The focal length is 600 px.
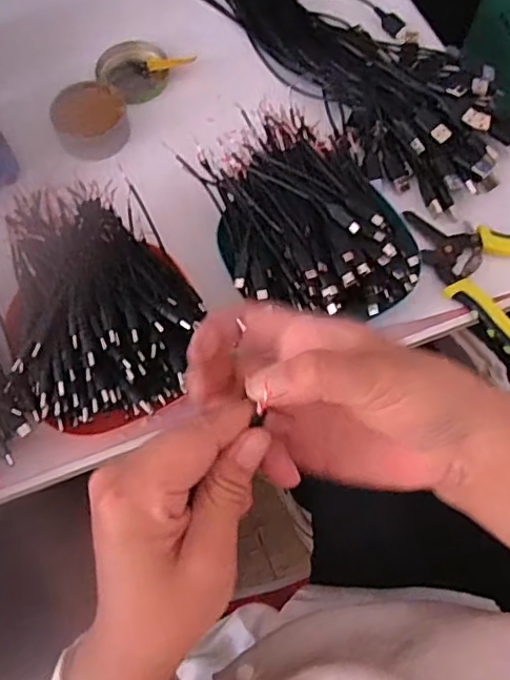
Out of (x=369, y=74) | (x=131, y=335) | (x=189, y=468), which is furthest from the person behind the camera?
(x=369, y=74)

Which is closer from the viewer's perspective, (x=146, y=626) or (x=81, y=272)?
(x=146, y=626)

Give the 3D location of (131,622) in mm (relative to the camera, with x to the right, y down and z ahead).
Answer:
(-49, 112, 237)

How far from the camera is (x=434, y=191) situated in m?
0.503

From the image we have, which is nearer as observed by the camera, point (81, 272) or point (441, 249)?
point (81, 272)

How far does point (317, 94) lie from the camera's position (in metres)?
0.542

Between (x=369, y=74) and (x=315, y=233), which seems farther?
(x=369, y=74)

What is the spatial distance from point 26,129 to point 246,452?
0.430 m

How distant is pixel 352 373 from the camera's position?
0.809 feet

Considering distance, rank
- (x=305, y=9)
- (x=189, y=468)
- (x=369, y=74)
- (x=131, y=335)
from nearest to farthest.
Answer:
(x=189, y=468), (x=131, y=335), (x=369, y=74), (x=305, y=9)

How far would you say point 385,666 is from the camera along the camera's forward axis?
28.0cm

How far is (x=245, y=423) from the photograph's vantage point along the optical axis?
0.824 feet

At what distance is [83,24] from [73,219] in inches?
11.53

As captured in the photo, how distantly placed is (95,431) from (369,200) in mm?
256

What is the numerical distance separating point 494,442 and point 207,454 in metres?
0.135

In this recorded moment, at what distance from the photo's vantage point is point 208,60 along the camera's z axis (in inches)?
22.67

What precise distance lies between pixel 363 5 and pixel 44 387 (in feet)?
1.544

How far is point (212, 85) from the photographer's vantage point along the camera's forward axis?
22.12 inches

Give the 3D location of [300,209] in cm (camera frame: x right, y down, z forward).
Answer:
(3.2, -9.2, 43.1)

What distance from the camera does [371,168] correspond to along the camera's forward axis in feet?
1.675

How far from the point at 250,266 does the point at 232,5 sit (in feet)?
1.064

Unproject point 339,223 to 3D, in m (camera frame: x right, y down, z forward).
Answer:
(0.058, -0.080, 0.417)

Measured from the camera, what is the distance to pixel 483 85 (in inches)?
20.44
